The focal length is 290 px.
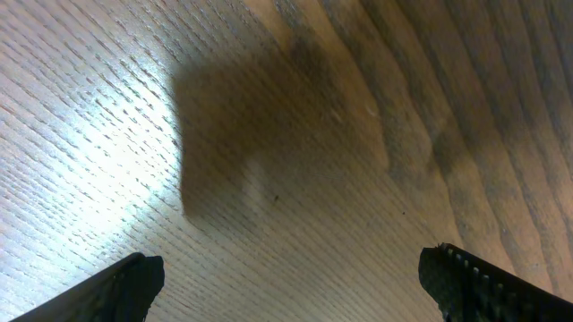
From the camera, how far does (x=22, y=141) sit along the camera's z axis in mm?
99

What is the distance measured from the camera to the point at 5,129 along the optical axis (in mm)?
97

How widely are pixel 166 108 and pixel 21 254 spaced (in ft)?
0.295

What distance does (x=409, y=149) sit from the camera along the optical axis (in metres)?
0.115

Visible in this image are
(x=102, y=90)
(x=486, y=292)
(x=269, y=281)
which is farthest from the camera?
(x=269, y=281)

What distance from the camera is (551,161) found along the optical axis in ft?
0.405

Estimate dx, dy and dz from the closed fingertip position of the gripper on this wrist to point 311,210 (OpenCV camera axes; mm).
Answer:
(10, -13, 27)

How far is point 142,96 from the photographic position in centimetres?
9.7

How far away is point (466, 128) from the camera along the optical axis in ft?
0.371

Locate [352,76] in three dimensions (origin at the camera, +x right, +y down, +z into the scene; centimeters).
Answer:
(2.2, -3.0, 10.0)

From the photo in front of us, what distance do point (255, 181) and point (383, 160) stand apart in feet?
0.168

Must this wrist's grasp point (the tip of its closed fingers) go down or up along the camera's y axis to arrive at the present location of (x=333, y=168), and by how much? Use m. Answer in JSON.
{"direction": "up", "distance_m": 0.031}

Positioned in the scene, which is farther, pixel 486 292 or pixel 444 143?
pixel 444 143

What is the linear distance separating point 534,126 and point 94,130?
0.547ft

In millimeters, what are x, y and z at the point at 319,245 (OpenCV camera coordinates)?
(14, 38, 131)

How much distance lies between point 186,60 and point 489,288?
0.107m

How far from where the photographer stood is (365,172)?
4.60 inches

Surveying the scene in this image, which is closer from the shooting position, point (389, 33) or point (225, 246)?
point (389, 33)

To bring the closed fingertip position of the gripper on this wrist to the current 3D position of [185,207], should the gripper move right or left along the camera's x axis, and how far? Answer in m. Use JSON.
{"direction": "left", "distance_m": 0.040}

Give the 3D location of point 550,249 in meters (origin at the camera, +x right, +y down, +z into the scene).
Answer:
(0.133, 0.044, 0.146)

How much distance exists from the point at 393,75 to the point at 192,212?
0.092m

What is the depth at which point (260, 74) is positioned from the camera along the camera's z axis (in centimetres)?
9.7

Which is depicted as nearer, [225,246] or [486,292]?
[486,292]

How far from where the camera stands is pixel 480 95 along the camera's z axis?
0.354 feet

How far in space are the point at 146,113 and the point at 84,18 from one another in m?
0.032

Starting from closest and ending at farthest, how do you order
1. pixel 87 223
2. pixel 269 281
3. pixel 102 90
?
pixel 102 90
pixel 87 223
pixel 269 281

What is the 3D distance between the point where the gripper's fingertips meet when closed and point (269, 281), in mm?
48
